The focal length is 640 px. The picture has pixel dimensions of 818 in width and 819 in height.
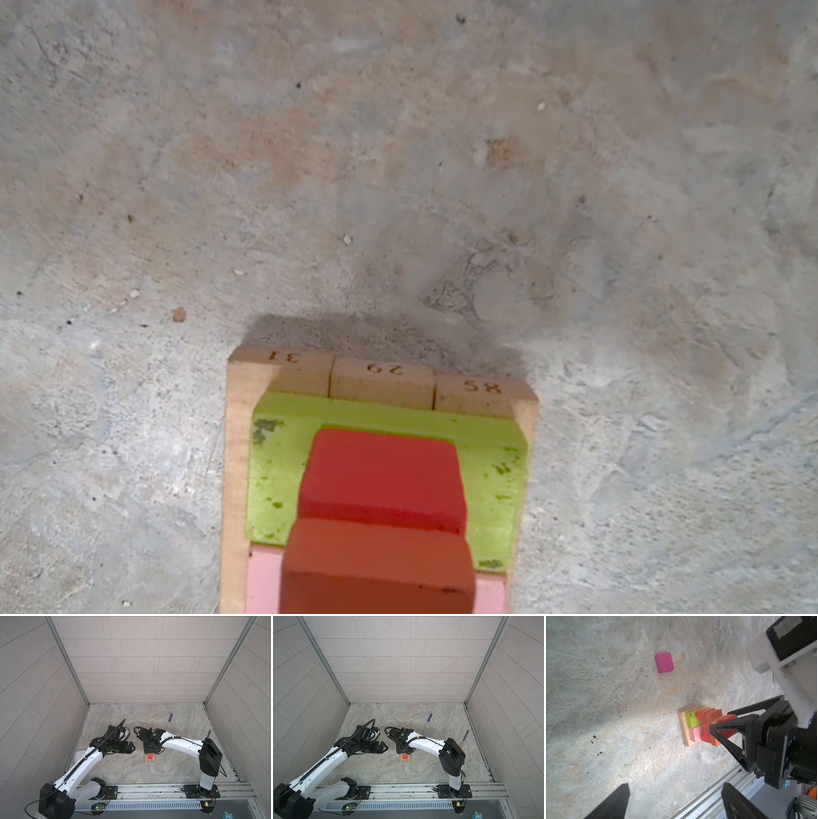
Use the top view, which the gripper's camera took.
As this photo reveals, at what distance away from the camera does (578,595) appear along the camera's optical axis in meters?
0.177

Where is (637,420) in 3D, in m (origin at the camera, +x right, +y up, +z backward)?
(0.058, -0.028, -0.168)

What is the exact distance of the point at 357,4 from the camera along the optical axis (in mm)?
148

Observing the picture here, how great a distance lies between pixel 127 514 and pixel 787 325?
0.178 m

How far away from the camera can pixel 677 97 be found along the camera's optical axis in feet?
0.504

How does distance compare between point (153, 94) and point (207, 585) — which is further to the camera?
point (207, 585)

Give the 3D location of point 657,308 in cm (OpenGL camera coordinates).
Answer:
(6.0, -0.1, -16.3)

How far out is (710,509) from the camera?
173mm

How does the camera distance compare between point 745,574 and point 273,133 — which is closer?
point 273,133

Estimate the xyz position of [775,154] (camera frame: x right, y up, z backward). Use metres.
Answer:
(0.083, 0.032, -0.157)

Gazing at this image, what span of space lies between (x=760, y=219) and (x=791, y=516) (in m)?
0.075

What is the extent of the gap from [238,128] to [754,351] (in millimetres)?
137

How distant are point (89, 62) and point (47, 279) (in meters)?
0.051

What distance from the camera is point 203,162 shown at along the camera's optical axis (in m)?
0.152

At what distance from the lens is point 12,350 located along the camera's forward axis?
15.9 centimetres

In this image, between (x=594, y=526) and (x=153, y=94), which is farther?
(x=594, y=526)

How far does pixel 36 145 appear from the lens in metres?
0.150

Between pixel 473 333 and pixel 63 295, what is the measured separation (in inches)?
4.13

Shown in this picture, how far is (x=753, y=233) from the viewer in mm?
160

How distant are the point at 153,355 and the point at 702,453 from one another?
0.146m

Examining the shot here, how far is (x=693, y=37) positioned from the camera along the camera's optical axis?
5.97 inches
